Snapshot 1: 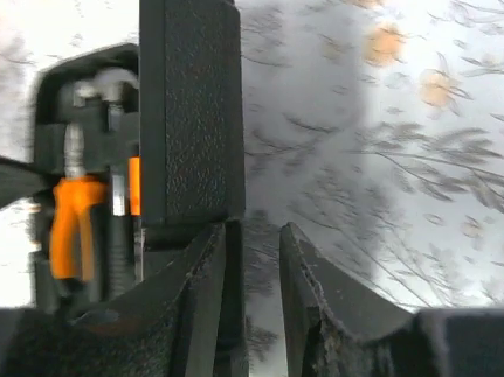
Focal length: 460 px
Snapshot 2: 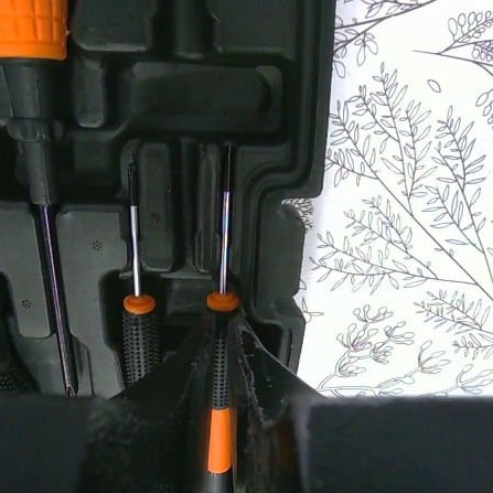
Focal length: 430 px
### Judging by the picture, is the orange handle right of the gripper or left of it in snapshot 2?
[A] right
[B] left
[B]

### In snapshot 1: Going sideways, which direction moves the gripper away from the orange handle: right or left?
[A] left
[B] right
[B]

